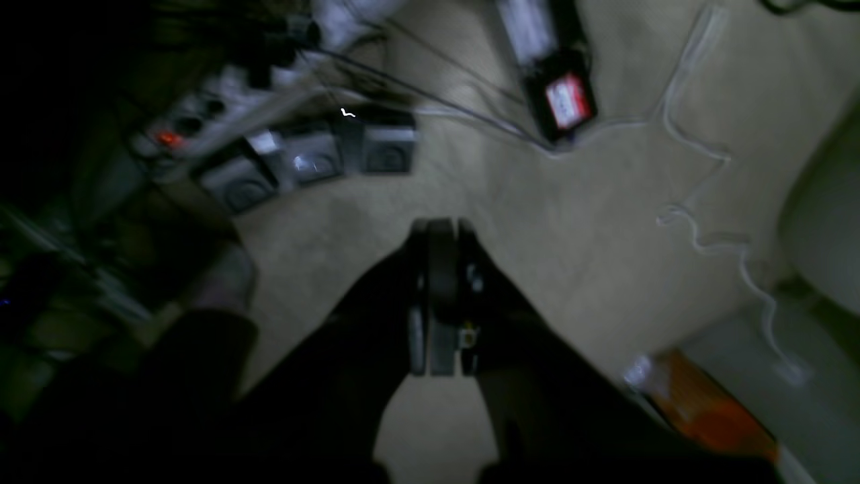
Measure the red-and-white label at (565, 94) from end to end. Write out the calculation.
Actual span ~ 8.3 cm
Edges: (560, 78), (576, 123)
Span in the image = sqrt((576 - 560)**2 + (123 - 78)**2) = 48 px
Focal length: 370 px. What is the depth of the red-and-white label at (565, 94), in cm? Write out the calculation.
Depth = focal length * actual span / span in the image = 370 * 8.3 / 48 = 64.0 cm
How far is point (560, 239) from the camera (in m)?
0.94
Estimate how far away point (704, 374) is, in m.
1.21
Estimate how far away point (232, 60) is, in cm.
45.9
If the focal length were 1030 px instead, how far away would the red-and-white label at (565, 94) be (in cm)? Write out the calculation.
Depth = focal length * actual span / span in the image = 1030 * 8.3 / 48 = 178.1 cm
